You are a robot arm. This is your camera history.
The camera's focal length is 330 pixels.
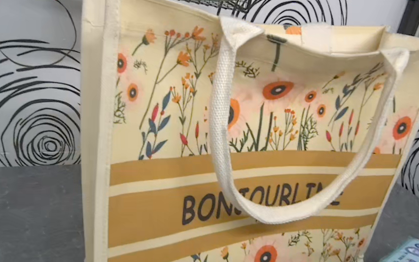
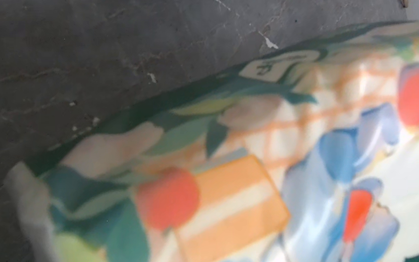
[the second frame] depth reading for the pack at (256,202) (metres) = 0.056
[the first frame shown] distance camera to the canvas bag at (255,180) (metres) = 0.351
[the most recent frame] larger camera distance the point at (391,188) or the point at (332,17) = point at (332,17)
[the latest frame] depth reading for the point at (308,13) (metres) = 0.278
